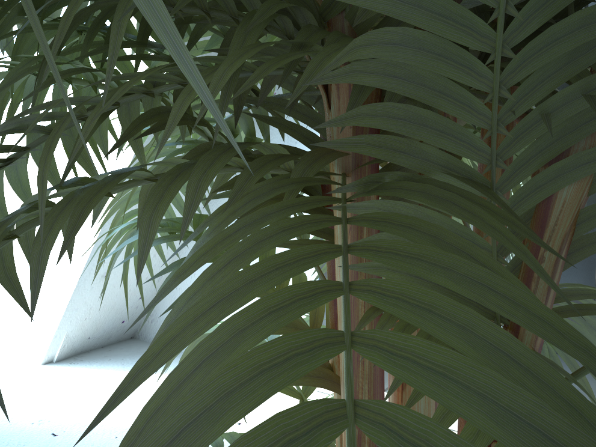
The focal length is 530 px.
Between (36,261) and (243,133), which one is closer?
(36,261)

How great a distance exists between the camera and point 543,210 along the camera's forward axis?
0.26 metres

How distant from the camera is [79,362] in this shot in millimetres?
2134

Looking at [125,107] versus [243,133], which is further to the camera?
[243,133]

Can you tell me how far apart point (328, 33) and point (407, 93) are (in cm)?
6

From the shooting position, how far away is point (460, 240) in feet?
0.67

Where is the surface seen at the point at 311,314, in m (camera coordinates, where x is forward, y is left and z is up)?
(0.42, -0.01, -0.07)

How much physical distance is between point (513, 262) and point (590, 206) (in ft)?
0.15

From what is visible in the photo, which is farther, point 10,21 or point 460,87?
point 10,21

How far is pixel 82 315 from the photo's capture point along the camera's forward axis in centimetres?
207

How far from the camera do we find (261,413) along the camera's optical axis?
1.69m

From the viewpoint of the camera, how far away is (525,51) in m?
0.21

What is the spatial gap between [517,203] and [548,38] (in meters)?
0.08

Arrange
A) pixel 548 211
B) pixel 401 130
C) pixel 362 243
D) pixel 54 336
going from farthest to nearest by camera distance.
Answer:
pixel 54 336 > pixel 548 211 > pixel 401 130 > pixel 362 243

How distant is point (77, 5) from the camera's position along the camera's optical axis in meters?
0.23

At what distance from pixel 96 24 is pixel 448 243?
10.4 inches

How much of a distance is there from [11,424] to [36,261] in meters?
1.66

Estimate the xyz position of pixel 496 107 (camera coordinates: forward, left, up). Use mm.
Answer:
(222, -83, 48)

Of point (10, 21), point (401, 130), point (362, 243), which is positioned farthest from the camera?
point (10, 21)

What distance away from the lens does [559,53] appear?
0.69ft

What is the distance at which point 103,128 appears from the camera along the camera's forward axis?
35cm

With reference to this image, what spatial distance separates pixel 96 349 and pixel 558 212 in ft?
7.63

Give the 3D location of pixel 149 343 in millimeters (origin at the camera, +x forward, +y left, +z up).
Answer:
(2373, 661, -537)
